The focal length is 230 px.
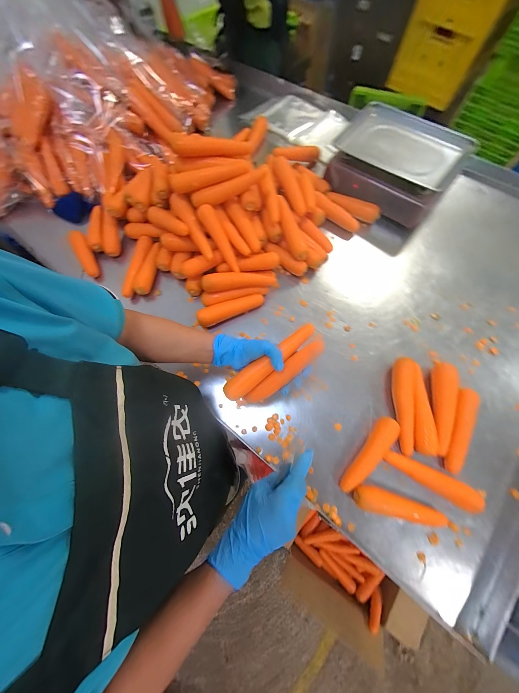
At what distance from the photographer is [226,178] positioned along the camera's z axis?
0.550 meters

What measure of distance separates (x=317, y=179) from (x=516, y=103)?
58.20 inches

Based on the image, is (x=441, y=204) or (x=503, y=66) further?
(x=503, y=66)

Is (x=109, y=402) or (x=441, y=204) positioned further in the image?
(x=441, y=204)

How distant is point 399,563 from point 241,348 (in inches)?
19.30

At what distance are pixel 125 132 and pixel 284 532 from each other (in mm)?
1107

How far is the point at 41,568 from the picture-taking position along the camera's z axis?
15.2 cm

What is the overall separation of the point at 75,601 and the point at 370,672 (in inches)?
58.71

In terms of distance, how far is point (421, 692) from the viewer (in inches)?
36.13

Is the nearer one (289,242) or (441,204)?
(289,242)

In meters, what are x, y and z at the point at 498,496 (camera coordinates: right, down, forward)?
(0.477, 0.299, 0.462)

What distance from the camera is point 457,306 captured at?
0.599 metres

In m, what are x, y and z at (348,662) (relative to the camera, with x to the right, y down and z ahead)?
(0.366, 1.294, 0.948)

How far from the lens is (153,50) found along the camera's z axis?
81.6cm

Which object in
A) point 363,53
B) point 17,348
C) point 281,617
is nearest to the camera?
point 17,348

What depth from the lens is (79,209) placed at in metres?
0.749

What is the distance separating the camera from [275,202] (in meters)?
0.607

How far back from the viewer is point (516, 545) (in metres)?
0.424

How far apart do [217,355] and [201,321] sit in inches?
7.51

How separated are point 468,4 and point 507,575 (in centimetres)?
217.1

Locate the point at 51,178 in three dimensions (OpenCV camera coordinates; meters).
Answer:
(-0.628, -0.507, 0.699)

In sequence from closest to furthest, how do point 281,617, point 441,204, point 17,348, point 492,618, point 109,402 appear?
point 17,348
point 109,402
point 492,618
point 441,204
point 281,617

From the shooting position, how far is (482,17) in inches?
43.06
